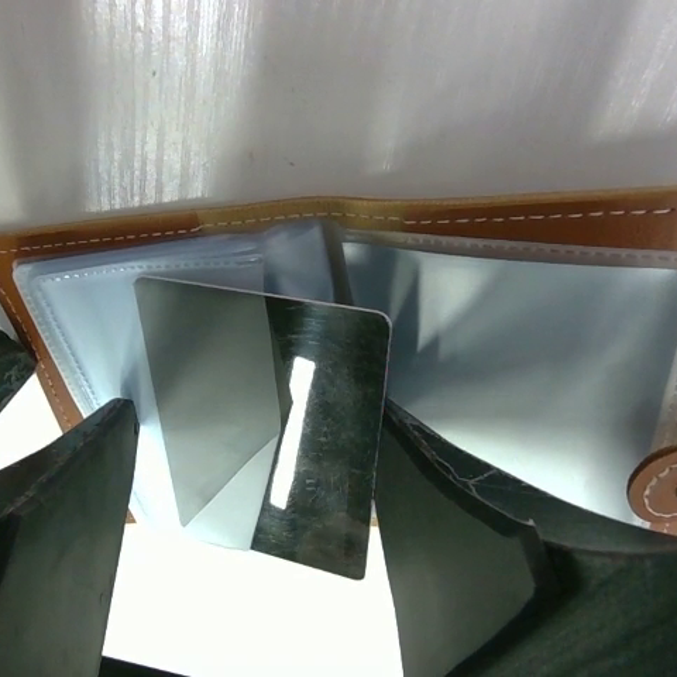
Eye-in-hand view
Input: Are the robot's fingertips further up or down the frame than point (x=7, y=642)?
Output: up
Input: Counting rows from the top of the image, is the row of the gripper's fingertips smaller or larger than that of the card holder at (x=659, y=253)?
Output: larger
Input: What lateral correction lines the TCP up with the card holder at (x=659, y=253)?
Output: 71 millimetres right
